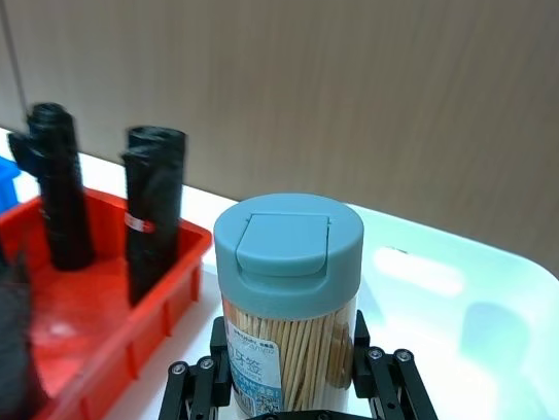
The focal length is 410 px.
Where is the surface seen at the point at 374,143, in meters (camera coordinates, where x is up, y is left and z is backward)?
(0.074, -0.105, -0.447)

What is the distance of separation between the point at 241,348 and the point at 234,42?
39.6cm

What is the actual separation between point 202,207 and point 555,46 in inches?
16.14

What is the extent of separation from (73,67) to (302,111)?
1.050 feet

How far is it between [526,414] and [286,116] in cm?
35.2

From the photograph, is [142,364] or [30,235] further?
[30,235]

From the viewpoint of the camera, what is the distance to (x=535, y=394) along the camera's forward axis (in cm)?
28.4

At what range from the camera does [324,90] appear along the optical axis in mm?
435

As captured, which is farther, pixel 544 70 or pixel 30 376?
pixel 544 70

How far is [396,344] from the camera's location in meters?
0.37

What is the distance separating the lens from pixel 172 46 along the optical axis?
47.1cm

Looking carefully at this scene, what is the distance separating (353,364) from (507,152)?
0.35m

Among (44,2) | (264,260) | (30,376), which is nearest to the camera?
(264,260)

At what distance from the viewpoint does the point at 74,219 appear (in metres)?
0.37

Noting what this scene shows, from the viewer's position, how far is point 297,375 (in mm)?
119

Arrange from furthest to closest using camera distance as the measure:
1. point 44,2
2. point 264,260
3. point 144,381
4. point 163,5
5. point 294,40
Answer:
point 44,2 > point 163,5 > point 294,40 > point 144,381 > point 264,260

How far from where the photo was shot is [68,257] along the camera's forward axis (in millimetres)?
390

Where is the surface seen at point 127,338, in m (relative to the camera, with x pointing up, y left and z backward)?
(-0.086, 0.102, -0.272)

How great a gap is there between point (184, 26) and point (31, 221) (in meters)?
0.26

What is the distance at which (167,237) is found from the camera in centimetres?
34.1

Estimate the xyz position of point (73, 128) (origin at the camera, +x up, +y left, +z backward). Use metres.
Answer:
(0.069, 0.173, -0.337)

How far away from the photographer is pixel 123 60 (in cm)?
50.2

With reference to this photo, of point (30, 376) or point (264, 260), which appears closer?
point (264, 260)
